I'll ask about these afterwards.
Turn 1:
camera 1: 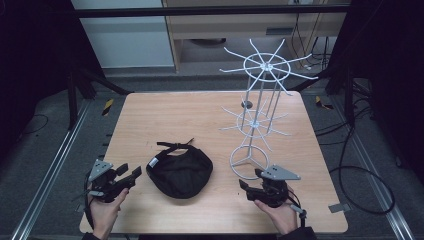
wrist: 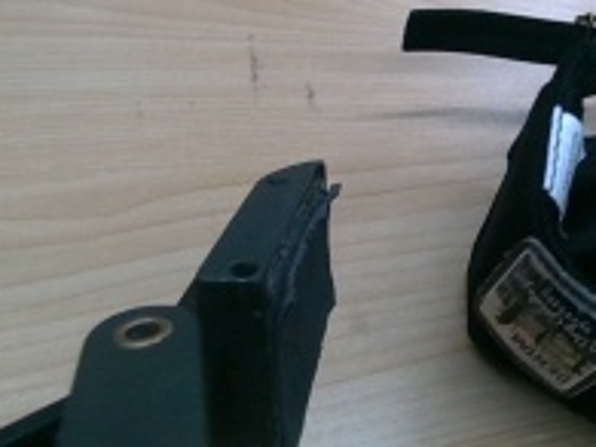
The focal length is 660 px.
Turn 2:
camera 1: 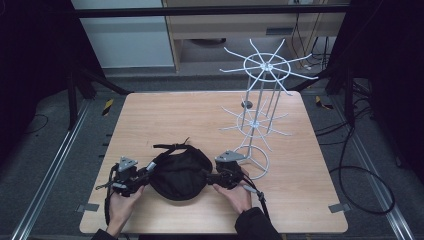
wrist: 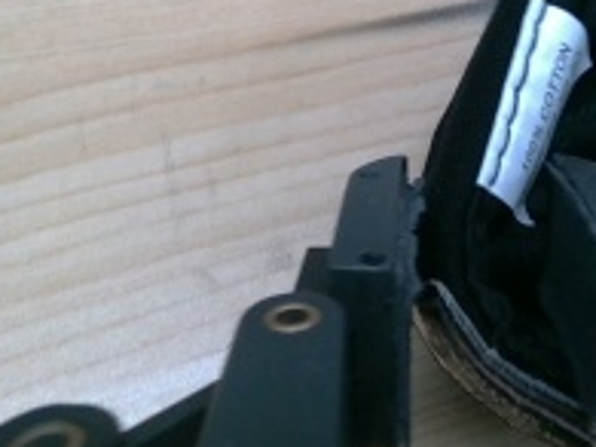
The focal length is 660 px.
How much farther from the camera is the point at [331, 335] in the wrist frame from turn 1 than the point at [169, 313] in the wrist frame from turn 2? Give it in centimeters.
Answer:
5.3 centimetres
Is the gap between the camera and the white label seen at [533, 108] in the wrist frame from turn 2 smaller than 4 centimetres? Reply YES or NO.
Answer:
NO
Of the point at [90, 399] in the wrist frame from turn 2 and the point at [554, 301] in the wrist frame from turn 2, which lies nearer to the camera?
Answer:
The point at [554, 301] in the wrist frame from turn 2
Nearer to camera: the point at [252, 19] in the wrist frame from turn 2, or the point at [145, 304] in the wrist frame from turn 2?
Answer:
The point at [145, 304] in the wrist frame from turn 2
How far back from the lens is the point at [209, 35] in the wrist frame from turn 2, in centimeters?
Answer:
17.5 centimetres
